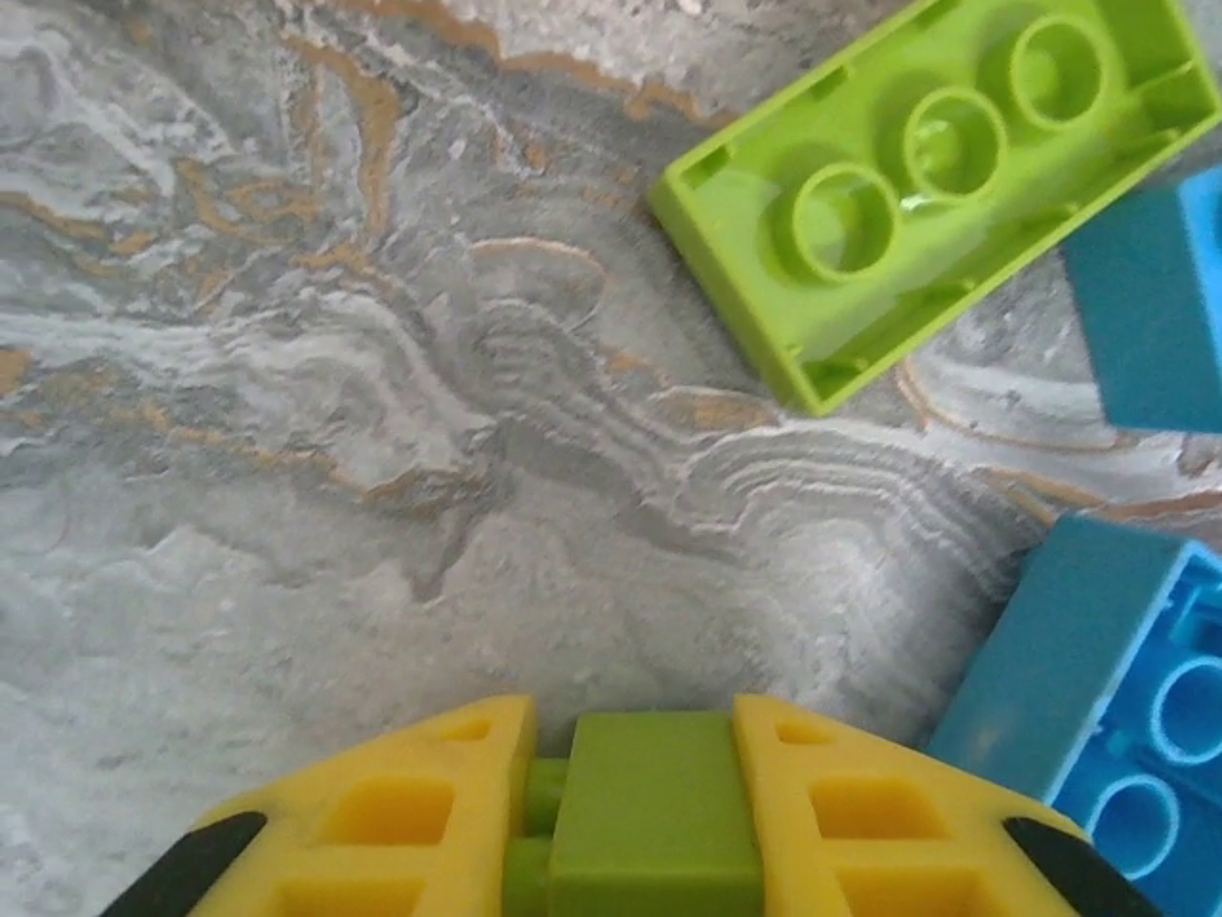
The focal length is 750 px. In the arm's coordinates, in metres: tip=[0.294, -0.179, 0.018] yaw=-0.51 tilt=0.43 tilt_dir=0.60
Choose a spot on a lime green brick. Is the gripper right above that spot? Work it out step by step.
Lime green brick: at (646, 841)
Spot straight below the gripper: (630, 741)
Offset right in the picture ≈ -0.003 m
Offset up in the picture ≈ -0.001 m
Picture right, in the arm's axes = (cos(yaw), sin(yaw)) = (cos(-0.51), sin(-0.51)) = (0.873, -0.488)
Picture up, in the arm's axes = (-sin(yaw), cos(yaw)) = (0.488, 0.873)
Move = offset right * picture right + offset up * picture up = -0.003 * (0.873, -0.488) + (-0.001) * (0.488, 0.873) = (-0.003, 0.001) m
Target = tip + move = (0.294, -0.179) + (-0.003, 0.001) = (0.291, -0.178) m
Distance to move = sqrt((-0.003)^2 + 0.001^2) = 0.003 m
Lined up (within 0.02 m)? 0.003 < 0.02, so yes
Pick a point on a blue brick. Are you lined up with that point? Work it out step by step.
Blue brick: at (1108, 688)
Spot straight below the gripper: (630, 741)
Offset right in the picture ≈ 0.050 m
Offset up in the picture ≈ 0.009 m
Picture right, in the arm's axes = (cos(yaw), sin(yaw)) = (cos(-0.51), sin(-0.51)) = (0.873, -0.488)
Picture up, in the arm's axes = (-sin(yaw), cos(yaw)) = (0.488, 0.873)
Move = offset right * picture right + offset up * picture up = 0.050 * (0.873, -0.488) + 0.009 * (0.488, 0.873) = (0.048, -0.017) m
Target = tip + move = (0.294, -0.179) + (0.048, -0.017) = (0.342, -0.196) m
Distance to move = sqrt(0.048^2 + (-0.017)^2) = 0.051 m
Lined up (within 0.02 m)? 0.051 >= 0.02, so no
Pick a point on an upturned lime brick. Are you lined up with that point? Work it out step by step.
Upturned lime brick: at (936, 182)
Spot straight below the gripper: (630, 741)
Offset right in the picture ≈ 0.037 m
Offset up in the picture ≈ 0.068 m
Picture right, in the arm's axes = (cos(yaw), sin(yaw)) = (cos(-0.51), sin(-0.51)) = (0.873, -0.488)
Picture up, in the arm's axes = (-sin(yaw), cos(yaw)) = (0.488, 0.873)
Move = offset right * picture right + offset up * picture up = 0.037 * (0.873, -0.488) + 0.068 * (0.488, 0.873) = (0.065, 0.041) m
Target = tip + move = (0.294, -0.179) + (0.065, 0.041) = (0.359, -0.138) m
Distance to move = sqrt(0.065^2 + 0.041^2) = 0.077 m
Lined up (within 0.02 m)? 0.077 >= 0.02, so no
